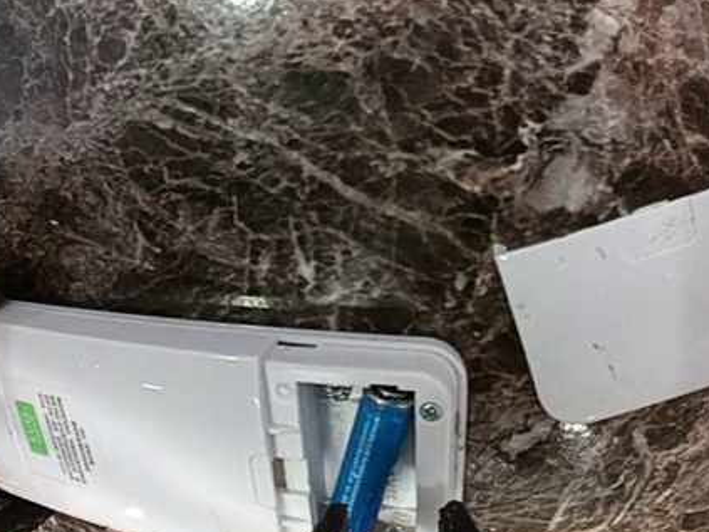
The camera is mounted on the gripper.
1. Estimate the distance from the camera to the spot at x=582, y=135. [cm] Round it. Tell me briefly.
Estimated at 9 centimeters.
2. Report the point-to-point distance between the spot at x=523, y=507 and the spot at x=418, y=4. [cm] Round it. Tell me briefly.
Roughly 10 centimeters in a straight line.
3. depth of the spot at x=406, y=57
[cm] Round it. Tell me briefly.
Somewhere near 10 centimeters.
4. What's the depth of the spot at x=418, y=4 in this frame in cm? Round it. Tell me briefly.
Around 9 centimeters.
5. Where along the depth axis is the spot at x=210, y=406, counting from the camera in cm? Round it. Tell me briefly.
The camera is 11 centimeters from the spot at x=210, y=406.
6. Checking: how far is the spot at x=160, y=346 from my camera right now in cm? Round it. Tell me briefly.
Maybe 11 centimeters.
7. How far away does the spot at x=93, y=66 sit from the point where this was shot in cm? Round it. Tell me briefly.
11 centimeters from the camera.
